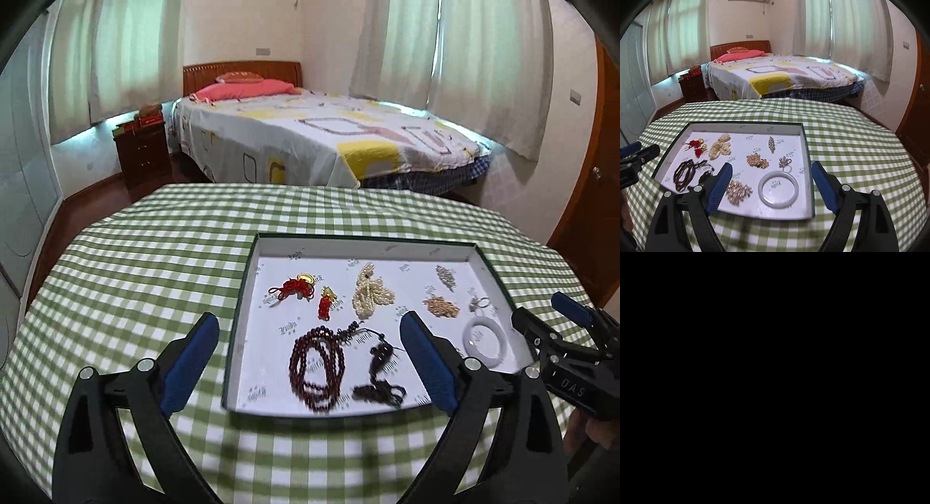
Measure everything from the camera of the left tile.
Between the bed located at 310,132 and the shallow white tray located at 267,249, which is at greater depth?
bed
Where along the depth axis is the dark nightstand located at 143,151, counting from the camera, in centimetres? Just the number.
148.7
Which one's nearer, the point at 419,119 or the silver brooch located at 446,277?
silver brooch located at 446,277
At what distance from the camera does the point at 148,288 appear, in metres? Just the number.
0.254
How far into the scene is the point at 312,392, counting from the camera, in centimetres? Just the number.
18.3
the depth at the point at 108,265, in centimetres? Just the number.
27.6
